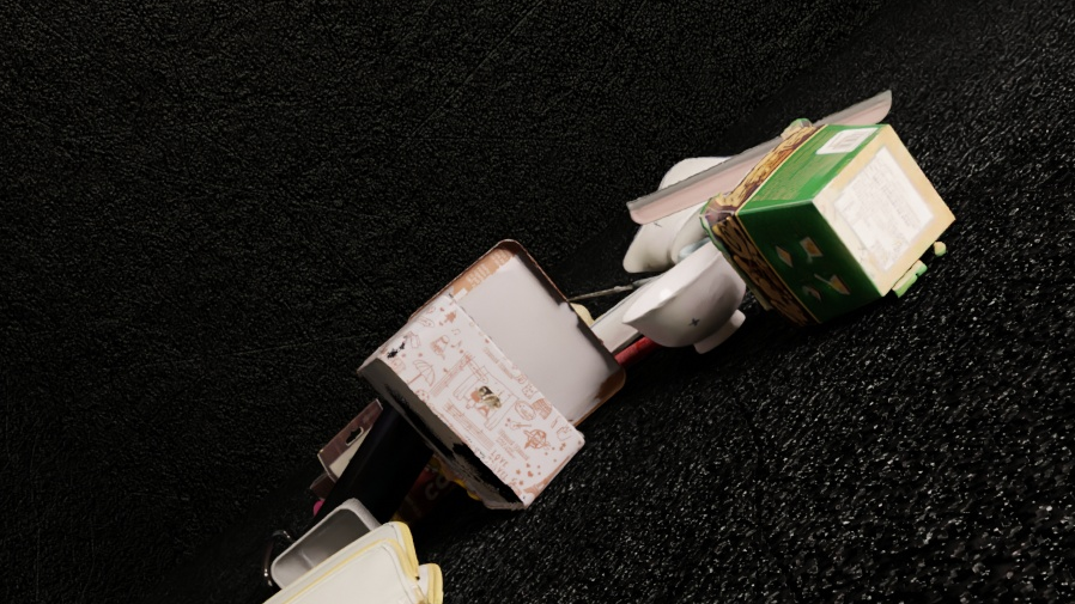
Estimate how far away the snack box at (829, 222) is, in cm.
72.1
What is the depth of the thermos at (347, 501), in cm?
109.7
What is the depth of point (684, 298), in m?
0.891
